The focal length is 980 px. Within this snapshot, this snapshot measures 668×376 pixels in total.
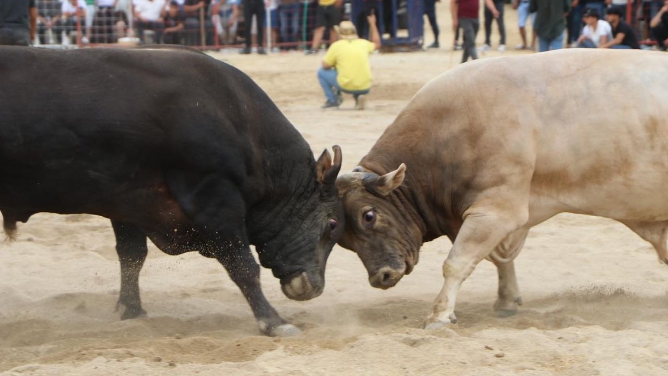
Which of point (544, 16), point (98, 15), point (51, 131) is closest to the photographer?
point (51, 131)

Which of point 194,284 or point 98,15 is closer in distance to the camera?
point 194,284

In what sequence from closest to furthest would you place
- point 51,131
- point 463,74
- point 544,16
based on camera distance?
1. point 51,131
2. point 463,74
3. point 544,16

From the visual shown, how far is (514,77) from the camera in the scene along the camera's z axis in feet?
18.7

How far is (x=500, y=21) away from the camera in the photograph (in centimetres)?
1989

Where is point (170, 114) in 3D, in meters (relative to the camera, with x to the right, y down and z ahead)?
(-0.86, -0.39, 5.18)

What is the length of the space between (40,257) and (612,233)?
443 cm

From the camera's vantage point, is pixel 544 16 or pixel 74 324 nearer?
pixel 74 324

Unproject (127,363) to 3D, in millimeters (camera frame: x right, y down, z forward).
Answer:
(-937, 795, 4461)

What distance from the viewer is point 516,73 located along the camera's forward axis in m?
5.72

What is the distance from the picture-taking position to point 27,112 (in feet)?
16.1

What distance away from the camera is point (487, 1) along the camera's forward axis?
19.7 metres

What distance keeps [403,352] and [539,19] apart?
10337mm

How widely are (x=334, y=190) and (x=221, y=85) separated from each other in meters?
0.95

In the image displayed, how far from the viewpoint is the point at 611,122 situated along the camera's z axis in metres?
5.50

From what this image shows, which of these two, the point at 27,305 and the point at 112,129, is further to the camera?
the point at 27,305

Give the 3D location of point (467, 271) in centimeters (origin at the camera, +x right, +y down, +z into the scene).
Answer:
(75, 47, 554)

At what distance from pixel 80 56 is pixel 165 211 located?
949 millimetres

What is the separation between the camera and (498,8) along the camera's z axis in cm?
2034

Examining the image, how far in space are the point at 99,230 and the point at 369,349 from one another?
3947 mm

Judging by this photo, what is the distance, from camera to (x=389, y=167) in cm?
598

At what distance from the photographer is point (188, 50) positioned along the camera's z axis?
18.6 feet

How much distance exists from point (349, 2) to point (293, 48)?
1.55 metres
